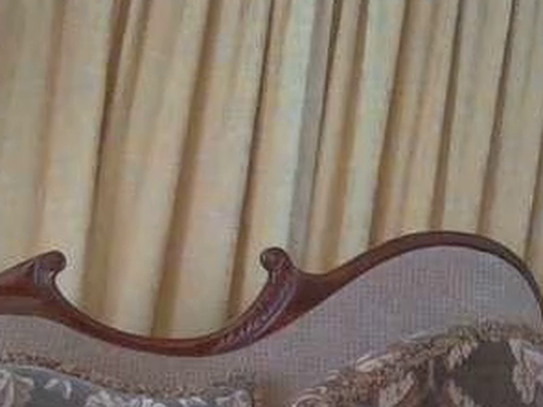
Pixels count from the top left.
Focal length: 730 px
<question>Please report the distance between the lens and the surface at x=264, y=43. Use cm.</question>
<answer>approx. 242.1 centimeters</answer>
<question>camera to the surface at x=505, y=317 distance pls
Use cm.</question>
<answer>approx. 195.0 centimeters</answer>
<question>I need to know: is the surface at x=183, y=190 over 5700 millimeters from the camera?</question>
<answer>nope</answer>
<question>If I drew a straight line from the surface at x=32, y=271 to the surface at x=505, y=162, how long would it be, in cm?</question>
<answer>approx. 172.5 centimeters</answer>
